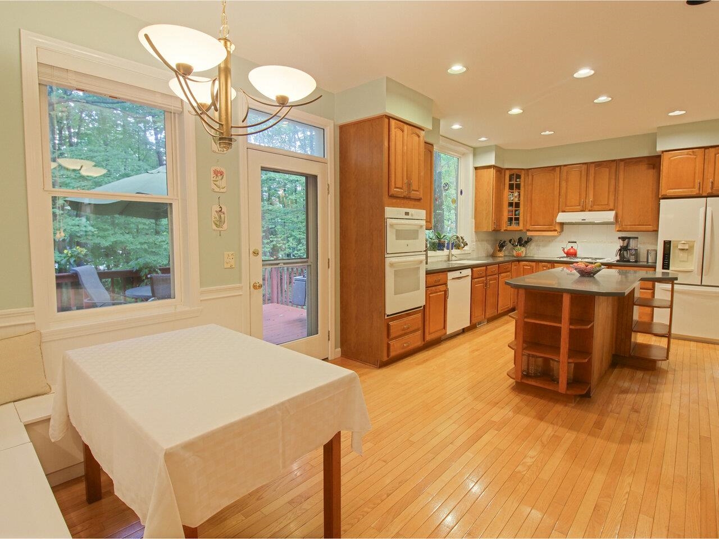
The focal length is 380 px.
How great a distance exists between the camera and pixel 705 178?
4.64 metres

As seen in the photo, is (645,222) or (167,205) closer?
(167,205)

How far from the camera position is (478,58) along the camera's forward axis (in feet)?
10.1

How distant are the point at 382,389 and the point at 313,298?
3.79ft

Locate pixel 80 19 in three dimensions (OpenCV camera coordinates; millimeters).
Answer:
(-1661, -1491, 2268)

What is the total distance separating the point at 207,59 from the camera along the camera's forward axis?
139 cm

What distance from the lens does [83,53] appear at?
2.26 m

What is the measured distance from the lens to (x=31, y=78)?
82.3 inches

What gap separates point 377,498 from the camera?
75.6 inches

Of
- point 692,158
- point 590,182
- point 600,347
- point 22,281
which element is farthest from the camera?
point 590,182

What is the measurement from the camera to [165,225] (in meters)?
2.81

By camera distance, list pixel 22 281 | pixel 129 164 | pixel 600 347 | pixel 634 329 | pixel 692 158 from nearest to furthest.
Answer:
pixel 22 281 → pixel 129 164 → pixel 600 347 → pixel 634 329 → pixel 692 158

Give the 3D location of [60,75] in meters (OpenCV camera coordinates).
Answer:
(-1.73, -1.12, 2.20)

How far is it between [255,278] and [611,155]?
553cm

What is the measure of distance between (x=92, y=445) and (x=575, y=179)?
6.72m

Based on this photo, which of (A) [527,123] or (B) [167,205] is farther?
(A) [527,123]

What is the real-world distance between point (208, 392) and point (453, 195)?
18.3 feet

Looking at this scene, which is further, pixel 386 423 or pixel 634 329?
pixel 634 329

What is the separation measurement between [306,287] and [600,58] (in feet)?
10.4

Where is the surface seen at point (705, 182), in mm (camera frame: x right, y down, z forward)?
(4214, -1065, 4641)

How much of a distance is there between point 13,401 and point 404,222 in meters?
3.14

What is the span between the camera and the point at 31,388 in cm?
207

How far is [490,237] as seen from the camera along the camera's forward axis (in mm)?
6984
